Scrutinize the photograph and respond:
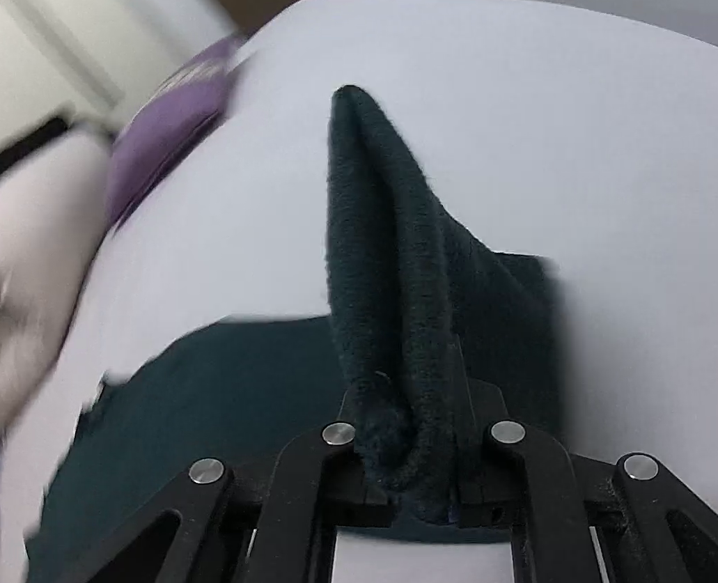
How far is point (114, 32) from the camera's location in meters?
1.582

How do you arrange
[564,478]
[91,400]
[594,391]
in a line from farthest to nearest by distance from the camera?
[91,400] → [594,391] → [564,478]

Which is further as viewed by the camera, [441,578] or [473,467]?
[441,578]

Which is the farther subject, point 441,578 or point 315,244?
point 315,244

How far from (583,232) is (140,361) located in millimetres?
472

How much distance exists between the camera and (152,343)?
1.507ft

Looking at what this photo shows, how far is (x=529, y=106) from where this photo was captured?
0.829 ft

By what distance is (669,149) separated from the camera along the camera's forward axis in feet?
0.548

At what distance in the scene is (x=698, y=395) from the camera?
120 mm

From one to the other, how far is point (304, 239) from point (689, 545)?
1.083 ft

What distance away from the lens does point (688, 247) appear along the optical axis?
144mm

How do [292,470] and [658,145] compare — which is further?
[658,145]

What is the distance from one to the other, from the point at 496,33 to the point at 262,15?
244.9cm

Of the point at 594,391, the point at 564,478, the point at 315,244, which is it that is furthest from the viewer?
the point at 315,244

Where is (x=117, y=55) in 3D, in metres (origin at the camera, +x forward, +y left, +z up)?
(1.656, 1.251, 1.099)

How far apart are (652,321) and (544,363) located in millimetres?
49

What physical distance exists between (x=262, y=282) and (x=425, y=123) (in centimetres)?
18.7

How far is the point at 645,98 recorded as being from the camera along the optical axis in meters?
0.190

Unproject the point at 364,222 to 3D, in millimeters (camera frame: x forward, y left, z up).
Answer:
(82, -1, 13)

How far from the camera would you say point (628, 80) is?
0.204 metres

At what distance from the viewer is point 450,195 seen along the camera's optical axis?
0.857 feet

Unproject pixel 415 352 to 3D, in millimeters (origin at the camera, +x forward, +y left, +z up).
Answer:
(75, -10, -11)

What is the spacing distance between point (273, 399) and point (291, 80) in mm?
545
